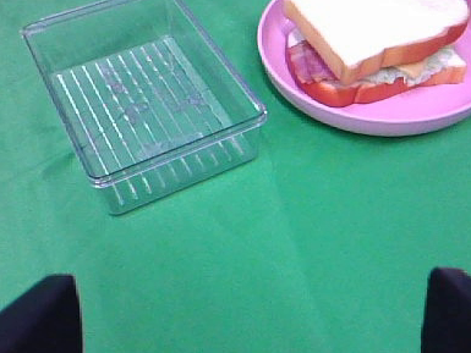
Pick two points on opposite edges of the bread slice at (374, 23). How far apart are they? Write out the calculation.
Actual span ≈ 13.6 cm
Opposite edges: (307, 41), (465, 1)
Span in the image = √((465 - 307)² + (41 - 1)²) = 163 px
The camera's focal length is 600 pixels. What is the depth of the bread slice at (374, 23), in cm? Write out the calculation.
Depth = focal length × actual span / span in the image = 600 × 13.6 / 163 = 50.1 cm
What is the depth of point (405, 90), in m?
0.502
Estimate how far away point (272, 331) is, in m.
0.376
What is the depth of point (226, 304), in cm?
38.8
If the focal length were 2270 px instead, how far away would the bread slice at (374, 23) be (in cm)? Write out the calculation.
Depth = focal length × actual span / span in the image = 2270 × 13.6 / 163 = 189.4 cm
